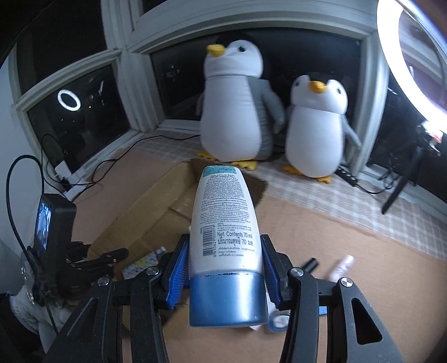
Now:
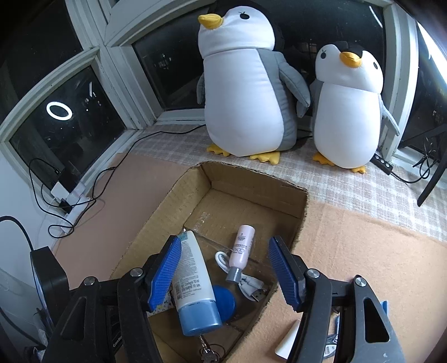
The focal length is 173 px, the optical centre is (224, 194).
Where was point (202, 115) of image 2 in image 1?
[198, 127]
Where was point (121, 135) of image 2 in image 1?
[125, 133]
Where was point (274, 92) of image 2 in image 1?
[256, 111]
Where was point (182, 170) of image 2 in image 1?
[175, 167]
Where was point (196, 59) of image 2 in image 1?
[200, 77]
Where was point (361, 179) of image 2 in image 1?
[325, 187]
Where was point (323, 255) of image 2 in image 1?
[281, 240]
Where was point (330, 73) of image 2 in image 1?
[301, 98]
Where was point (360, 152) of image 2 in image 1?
[323, 162]
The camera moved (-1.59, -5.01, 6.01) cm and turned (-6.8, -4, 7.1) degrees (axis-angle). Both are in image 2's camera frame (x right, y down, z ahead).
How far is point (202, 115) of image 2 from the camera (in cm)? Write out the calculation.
Match in image 1: (198, 127)
Lens distortion: too large to triangulate
Depth by eye ~ 44.9 cm
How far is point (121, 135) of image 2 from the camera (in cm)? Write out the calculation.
Match in image 1: (125, 133)
Lens distortion: too large to triangulate
Depth by eye ~ 52.6 cm
